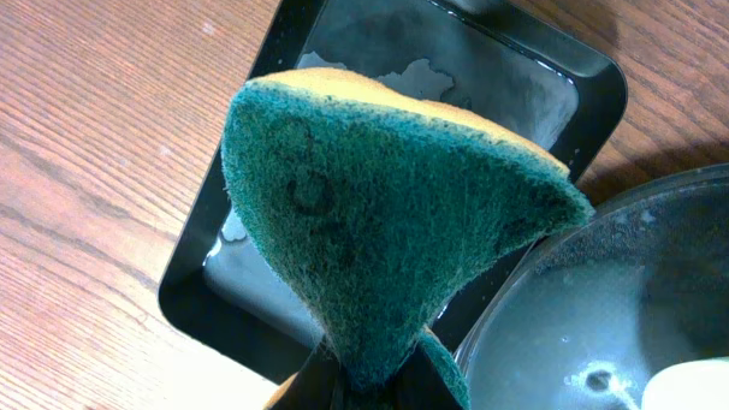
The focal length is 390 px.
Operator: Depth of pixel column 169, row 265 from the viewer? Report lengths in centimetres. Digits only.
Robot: 25.4
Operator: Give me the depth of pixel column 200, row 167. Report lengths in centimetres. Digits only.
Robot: 28.1
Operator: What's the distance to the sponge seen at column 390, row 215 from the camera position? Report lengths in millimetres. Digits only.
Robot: 65
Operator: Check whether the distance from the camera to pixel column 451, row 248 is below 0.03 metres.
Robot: No.
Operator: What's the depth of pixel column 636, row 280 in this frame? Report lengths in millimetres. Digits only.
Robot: 251
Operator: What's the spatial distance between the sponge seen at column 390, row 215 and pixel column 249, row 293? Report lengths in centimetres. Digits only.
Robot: 25.8
